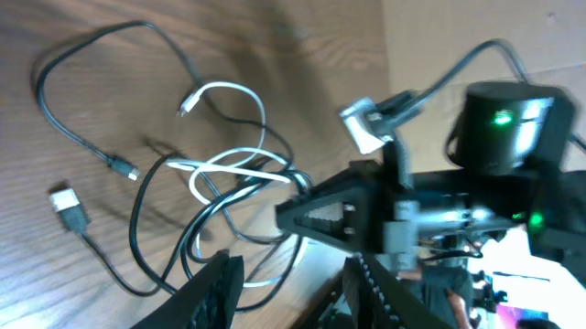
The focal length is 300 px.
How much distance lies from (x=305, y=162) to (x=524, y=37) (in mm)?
657

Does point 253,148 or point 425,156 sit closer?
point 253,148

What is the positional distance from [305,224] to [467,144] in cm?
14.2

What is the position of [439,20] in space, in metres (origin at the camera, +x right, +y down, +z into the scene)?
(0.387, -0.387, 0.788)

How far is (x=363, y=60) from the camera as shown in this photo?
2.319ft

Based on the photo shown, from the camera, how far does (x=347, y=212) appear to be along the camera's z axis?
0.24 m

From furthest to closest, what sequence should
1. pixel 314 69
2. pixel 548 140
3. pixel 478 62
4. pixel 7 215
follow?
pixel 478 62 > pixel 314 69 > pixel 548 140 > pixel 7 215

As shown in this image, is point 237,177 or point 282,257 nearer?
point 237,177

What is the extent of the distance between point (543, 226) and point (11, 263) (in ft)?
1.15

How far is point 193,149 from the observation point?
296 mm

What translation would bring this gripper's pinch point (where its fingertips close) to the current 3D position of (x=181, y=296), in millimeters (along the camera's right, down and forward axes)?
(-24, -5, -30)

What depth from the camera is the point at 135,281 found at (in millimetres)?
243

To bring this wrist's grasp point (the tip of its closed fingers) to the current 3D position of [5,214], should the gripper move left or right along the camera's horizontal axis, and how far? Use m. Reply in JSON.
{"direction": "left", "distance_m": 0.176}

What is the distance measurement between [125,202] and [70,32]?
0.13 m

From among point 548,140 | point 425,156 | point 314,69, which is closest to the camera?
point 548,140

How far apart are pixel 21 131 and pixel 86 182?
0.163 ft

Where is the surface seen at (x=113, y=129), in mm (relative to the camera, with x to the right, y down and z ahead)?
(-143, -28, 233)

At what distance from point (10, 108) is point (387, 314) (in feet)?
0.78

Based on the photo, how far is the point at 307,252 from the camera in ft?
1.54

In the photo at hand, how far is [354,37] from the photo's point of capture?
667mm

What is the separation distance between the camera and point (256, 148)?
1.226 ft

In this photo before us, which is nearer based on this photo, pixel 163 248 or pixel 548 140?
pixel 548 140

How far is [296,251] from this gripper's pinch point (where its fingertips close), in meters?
0.35

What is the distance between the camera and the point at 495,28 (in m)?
0.73

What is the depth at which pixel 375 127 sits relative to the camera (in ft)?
0.74

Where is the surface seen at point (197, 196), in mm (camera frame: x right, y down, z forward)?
(-98, 32, 298)

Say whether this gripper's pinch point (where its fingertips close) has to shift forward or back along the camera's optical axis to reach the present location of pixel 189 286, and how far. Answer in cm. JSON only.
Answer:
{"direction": "back", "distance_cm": 2.6}
